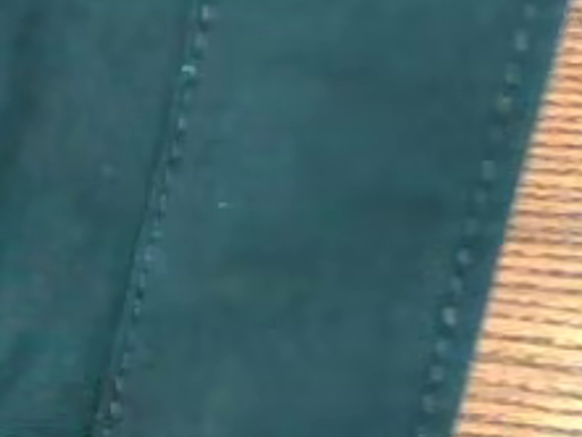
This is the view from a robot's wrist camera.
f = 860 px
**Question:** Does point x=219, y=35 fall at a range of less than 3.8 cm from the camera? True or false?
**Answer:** False.

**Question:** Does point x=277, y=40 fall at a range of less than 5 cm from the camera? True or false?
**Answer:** False.

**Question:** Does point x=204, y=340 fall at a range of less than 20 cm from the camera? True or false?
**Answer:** True.

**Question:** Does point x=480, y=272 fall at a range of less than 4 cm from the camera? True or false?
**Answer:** False.

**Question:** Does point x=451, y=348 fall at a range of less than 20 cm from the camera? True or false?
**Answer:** True.

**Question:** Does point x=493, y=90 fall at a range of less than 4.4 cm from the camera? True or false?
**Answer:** False.

